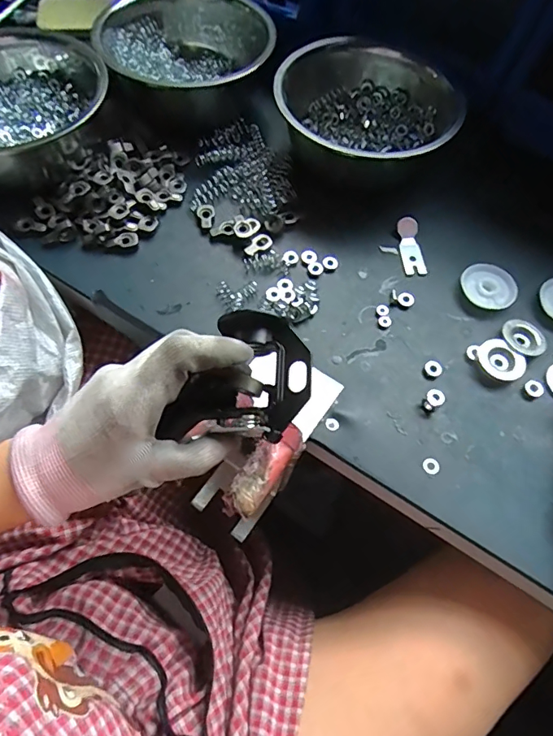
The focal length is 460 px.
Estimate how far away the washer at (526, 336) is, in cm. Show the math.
Opposite edges: (503, 324), (544, 352)
True span ≈ 4.3 cm
Span in pixels = √((544 − 503)² + (352 − 324)²) = 50 px
Depth = focal length × true span / span in pixels = 460 × 4.3 / 50 = 39.6 cm
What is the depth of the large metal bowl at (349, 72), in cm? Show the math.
Opposite edges: (276, 71), (457, 131)
True span ≈ 19.2 cm
Span in pixels = √((457 − 276)² + (131 − 71)²) = 191 px
Depth = focal length × true span / span in pixels = 460 × 19.2 / 191 = 46.2 cm
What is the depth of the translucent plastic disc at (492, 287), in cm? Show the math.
Opposite edges: (460, 287), (517, 287)
True span ≈ 5.3 cm
Span in pixels = 517 − 460 = 57 px
Depth = focal length × true span / span in pixels = 460 × 5.3 / 57 = 42.8 cm
